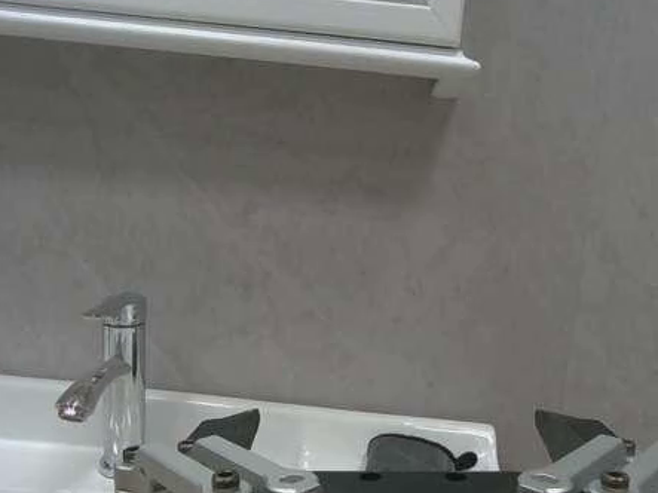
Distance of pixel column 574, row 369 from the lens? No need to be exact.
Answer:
Pixel column 574, row 369 appears at a camera distance of 66 centimeters.
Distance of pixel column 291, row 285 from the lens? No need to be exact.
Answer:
Pixel column 291, row 285 appears at a camera distance of 67 centimeters.
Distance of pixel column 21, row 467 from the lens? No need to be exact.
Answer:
Pixel column 21, row 467 appears at a camera distance of 62 centimeters.
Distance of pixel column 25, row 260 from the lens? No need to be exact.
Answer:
Pixel column 25, row 260 appears at a camera distance of 69 centimeters.
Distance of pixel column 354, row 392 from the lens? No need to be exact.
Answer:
Pixel column 354, row 392 appears at a camera distance of 67 centimeters.
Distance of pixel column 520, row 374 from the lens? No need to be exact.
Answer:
Pixel column 520, row 374 appears at a camera distance of 66 centimeters.
